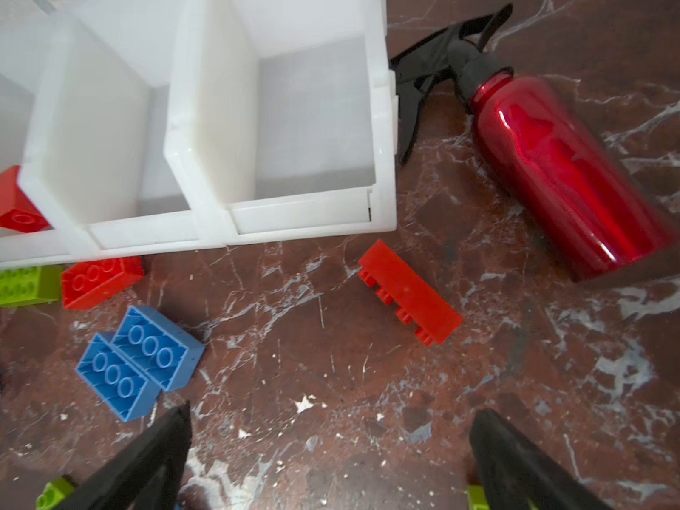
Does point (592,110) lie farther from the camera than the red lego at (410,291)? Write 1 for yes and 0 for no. 1
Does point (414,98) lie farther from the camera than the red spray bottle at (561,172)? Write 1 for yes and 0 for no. 1
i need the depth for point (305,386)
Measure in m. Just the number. 0.200
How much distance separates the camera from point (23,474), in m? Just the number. 0.232
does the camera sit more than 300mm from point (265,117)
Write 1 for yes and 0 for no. 0
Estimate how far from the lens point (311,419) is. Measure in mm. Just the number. 194
